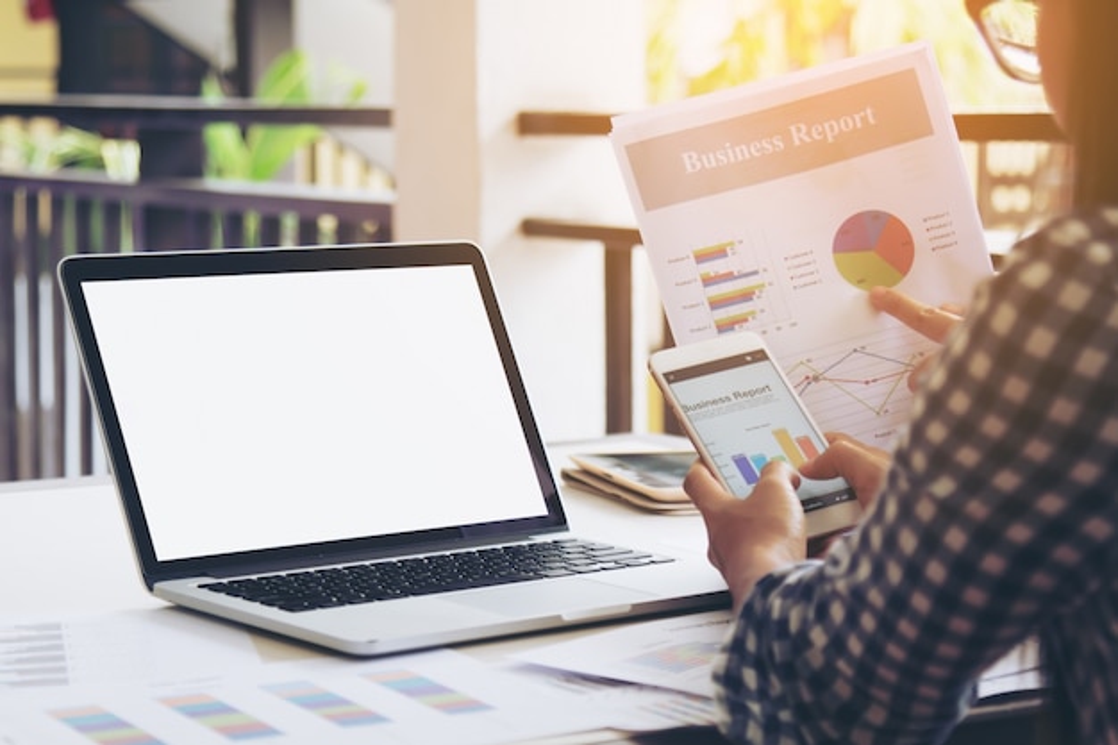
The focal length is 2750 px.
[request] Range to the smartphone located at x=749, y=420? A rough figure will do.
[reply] Maybe 1.7 m.
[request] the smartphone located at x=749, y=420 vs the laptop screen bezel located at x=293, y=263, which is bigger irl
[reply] The laptop screen bezel wins.
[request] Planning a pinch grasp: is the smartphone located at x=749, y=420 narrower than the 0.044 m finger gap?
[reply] no
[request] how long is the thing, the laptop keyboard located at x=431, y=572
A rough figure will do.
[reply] I'd guess 0.3 m.
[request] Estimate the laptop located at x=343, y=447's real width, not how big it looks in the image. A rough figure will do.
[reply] Best guess: 0.3 m.
